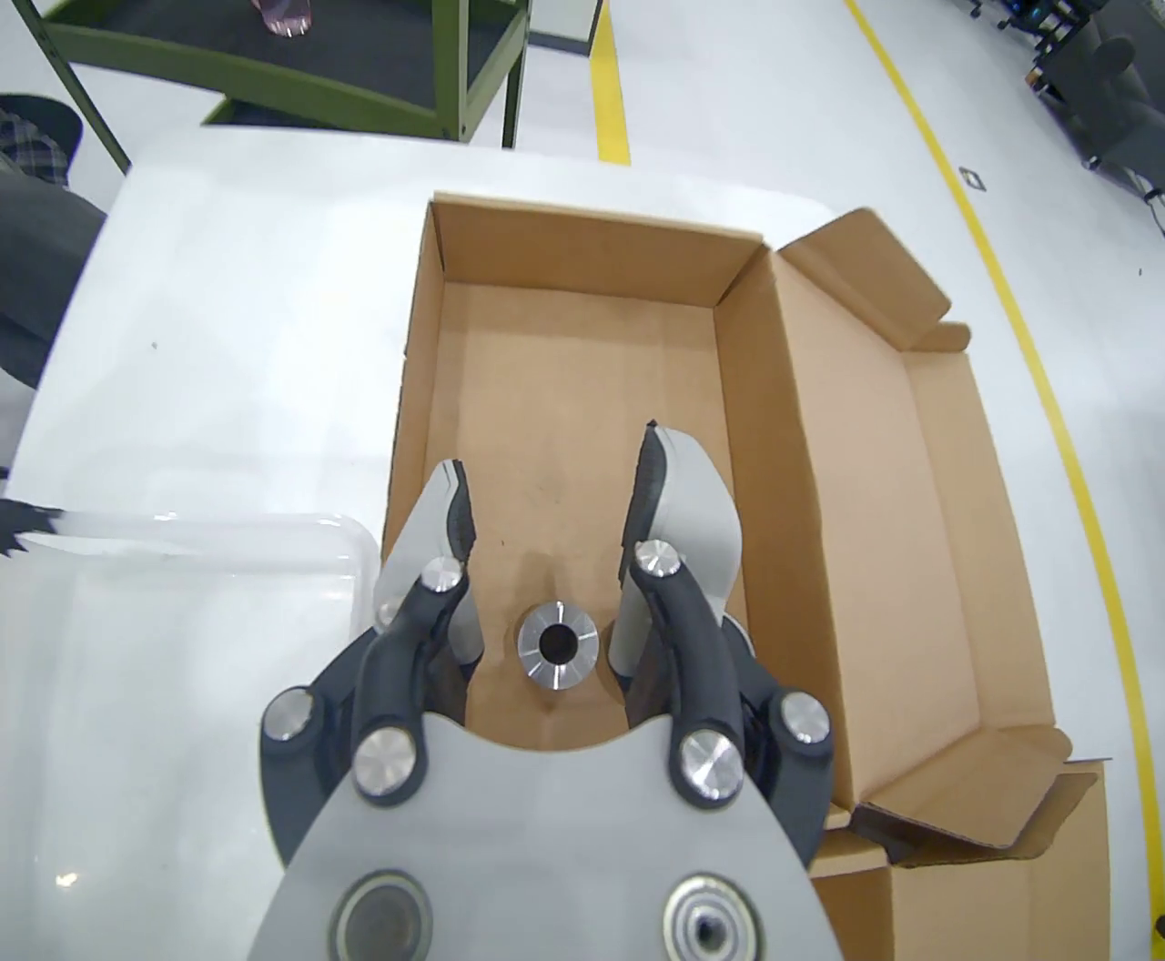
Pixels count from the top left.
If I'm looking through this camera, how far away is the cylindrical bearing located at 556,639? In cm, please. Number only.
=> 20.6
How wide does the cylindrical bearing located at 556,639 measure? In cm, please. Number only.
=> 3.8
